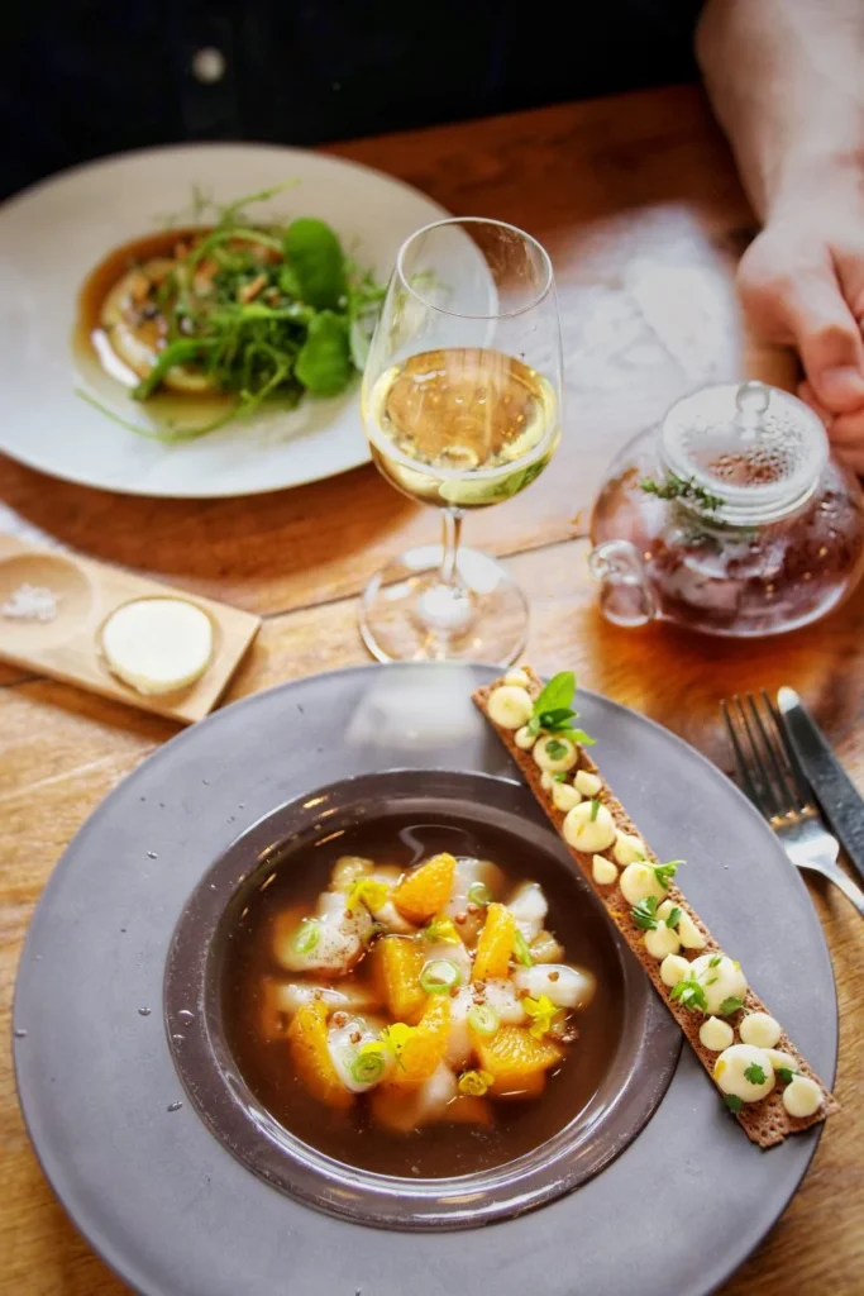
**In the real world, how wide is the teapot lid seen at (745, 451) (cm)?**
~6.1 cm

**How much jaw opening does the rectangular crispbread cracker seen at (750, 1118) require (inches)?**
~0.9 in

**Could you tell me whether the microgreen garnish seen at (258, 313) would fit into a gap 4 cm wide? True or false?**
false

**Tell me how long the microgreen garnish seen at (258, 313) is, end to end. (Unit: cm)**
~13.3 cm

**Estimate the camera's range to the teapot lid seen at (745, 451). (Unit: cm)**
~72.2 cm

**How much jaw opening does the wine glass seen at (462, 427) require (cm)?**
~7.1 cm

